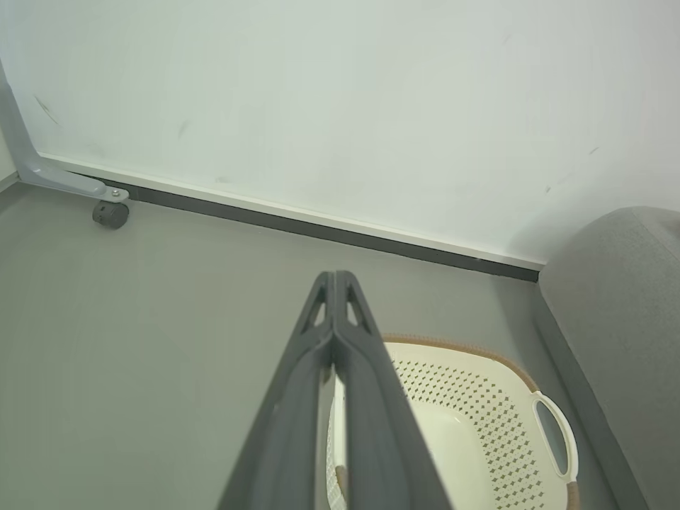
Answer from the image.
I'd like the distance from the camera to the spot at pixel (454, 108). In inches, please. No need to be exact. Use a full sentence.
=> The depth of the spot at pixel (454, 108) is 25 in.
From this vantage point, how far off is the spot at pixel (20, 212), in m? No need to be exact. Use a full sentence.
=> The distance from the camera to the spot at pixel (20, 212) is 0.64 m.
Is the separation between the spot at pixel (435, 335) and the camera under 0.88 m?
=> yes
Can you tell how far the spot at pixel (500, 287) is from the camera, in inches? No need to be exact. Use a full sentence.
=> The estimated depth of the spot at pixel (500, 287) from the camera is 33 in.
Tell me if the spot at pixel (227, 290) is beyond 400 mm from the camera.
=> yes
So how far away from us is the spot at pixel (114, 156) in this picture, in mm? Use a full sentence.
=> From the viewpoint of this photo, the spot at pixel (114, 156) is 679 mm away.
